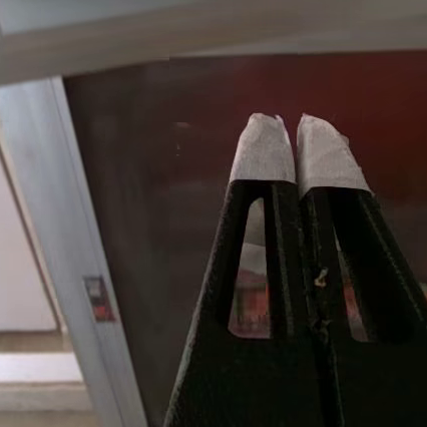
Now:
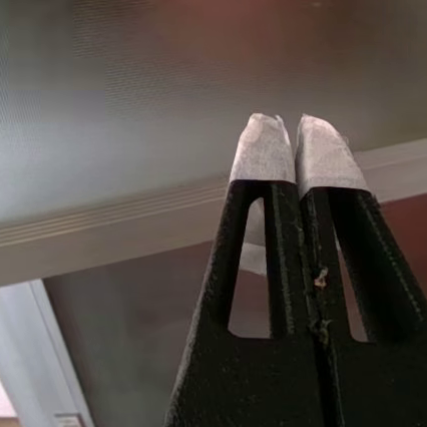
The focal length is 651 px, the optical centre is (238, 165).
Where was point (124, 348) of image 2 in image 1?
[140, 211]
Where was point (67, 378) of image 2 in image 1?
[93, 241]
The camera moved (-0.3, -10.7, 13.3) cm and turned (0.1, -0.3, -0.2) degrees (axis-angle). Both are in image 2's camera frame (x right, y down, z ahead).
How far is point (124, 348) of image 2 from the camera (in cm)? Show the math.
Same point in image 1: (140, 211)
Lens distortion: small
Without the rotation = (140, 211) rotated by (-0.1, 0.3, 0.2) degrees = (143, 212)
Shift in y = 212 - 348 = -136 px
Pixels from centre = 212 - 165 = 47 px
Depth = (focal length * move down - pixels from centre * move ahead) / shift = (651 * (-10.7) - 47 * 13.3) / (-136) = (-6965.7 - 625.1) / (-136) = -7590.8 / (-136) = 55.8 cm
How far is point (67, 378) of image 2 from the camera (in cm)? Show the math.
Same point in image 1: (93, 241)
Lens distortion: small
Without the rotation = (93, 241) rotated by (-0.1, 0.3, 0.2) degrees = (96, 242)
Shift in y = 242 - 378 = -136 px
Pixels from centre = 242 - 165 = 77 px
Depth = (focal length * move down - pixels from centre * move ahead) / shift = (651 * (-10.7) - 77 * 13.3) / (-136) = (-6965.7 - 1024.1) / (-136) = -7989.8 / (-136) = 58.7 cm
